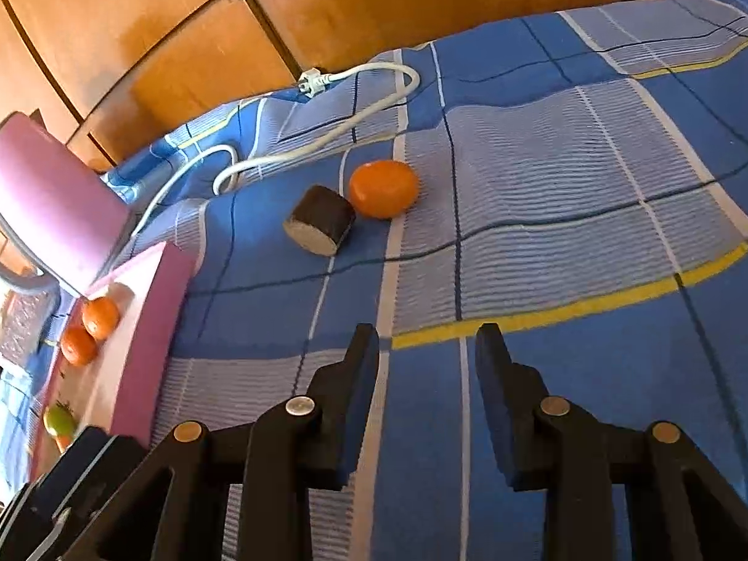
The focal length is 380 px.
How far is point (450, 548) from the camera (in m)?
0.094
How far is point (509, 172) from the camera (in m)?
0.204
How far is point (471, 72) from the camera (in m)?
0.284
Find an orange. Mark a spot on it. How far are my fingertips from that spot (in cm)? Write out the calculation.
Where the fingertips would meet: at (429, 336), depth ≈ 12.9 cm
Orange: at (384, 190), depth ≈ 20.4 cm
Ahead = object depth − fingertip depth = 20.4 − 12.9 = 7.5 cm
Right of the fingertips ≈ -2.4 cm
Down from the fingertips ≈ -5.9 cm
Total distance = √(ahead² + right² + down²) = √(7.5² + (-2.4)² + (-5.9)²) = 9.8 cm
